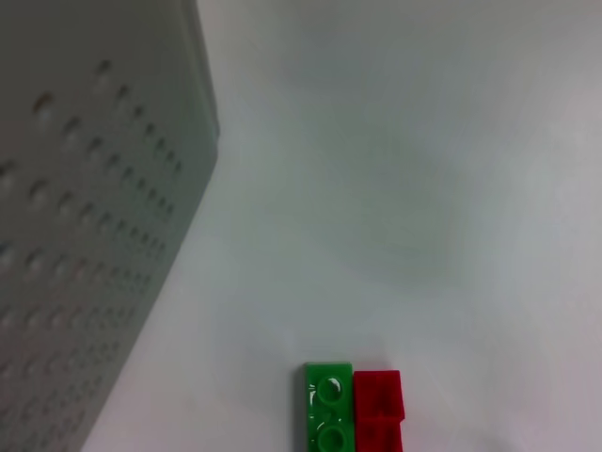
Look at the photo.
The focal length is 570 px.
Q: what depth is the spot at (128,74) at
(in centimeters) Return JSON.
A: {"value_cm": 9.6}
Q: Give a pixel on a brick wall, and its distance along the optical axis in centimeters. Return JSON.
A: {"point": null, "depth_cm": null}
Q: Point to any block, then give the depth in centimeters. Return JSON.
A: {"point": [353, 406], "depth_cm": 18.5}
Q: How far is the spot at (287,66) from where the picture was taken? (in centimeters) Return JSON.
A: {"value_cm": 20.6}
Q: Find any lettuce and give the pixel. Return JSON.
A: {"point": null}
